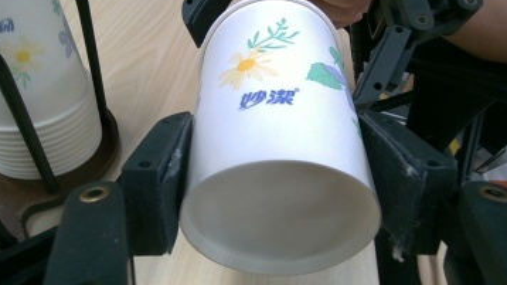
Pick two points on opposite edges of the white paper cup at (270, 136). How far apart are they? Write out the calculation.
Real span ~ 4.5 cm
Edge pixels: (189, 155), (356, 117)
Span in the image = sqrt((356 - 189)**2 + (155 - 117)**2) = 171 px
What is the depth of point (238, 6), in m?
0.11
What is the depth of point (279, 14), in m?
0.10
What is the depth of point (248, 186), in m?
0.07
